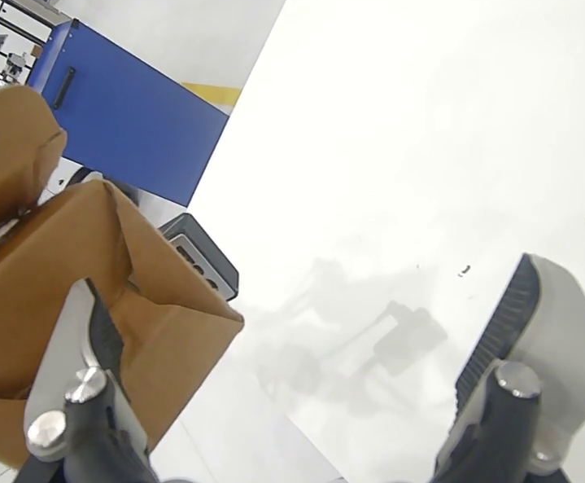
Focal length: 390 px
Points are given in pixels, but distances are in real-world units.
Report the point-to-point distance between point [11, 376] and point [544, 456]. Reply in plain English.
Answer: My estimate is 13.7 centimeters.
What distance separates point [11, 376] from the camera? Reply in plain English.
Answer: 11.2 centimeters.
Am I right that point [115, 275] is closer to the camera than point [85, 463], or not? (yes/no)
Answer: no
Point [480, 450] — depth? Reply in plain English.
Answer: Approximately 6.3 centimeters.
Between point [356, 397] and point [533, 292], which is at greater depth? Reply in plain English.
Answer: Point [356, 397].
